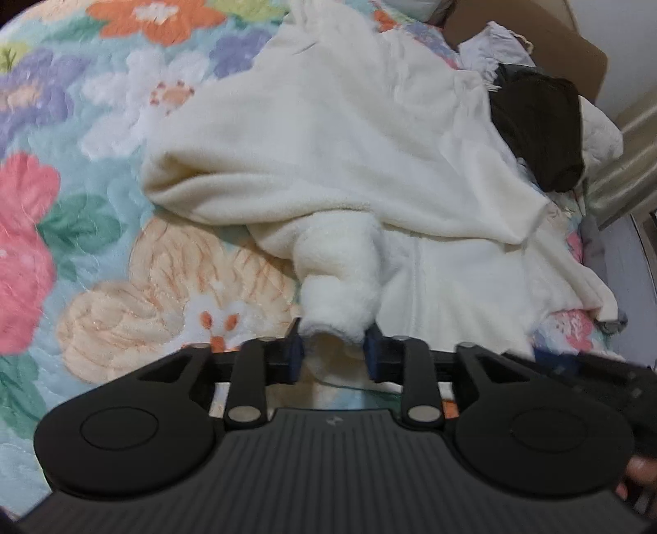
Pixel (241, 326) to pixel (159, 298), how far? (Unit: cm)

about 5.1 centimetres

Can you tell me whether the dark brown garment or pixel (406, 229) is closer to the camera?

pixel (406, 229)

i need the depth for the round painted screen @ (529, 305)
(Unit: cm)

not in view

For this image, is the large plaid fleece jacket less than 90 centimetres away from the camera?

not in frame

Is a cream fleece jacket in the frame?

yes

depth of the floral quilt @ (123, 286)
(Unit: cm)

about 14.5 centimetres

